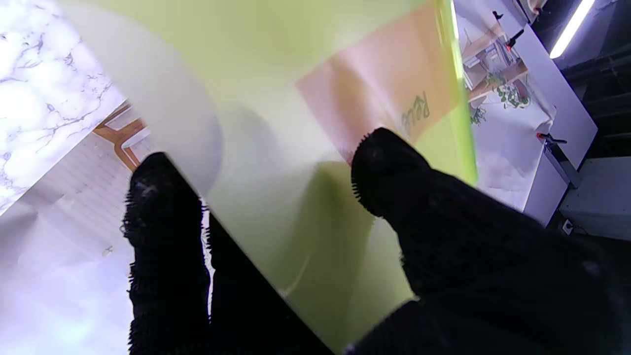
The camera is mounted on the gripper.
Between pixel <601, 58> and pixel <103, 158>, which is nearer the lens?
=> Pixel <103, 158>
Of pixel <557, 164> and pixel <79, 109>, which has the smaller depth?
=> Pixel <79, 109>
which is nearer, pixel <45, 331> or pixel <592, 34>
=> Pixel <45, 331>
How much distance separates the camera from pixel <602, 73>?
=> 259cm
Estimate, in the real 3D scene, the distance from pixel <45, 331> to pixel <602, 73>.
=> 416cm
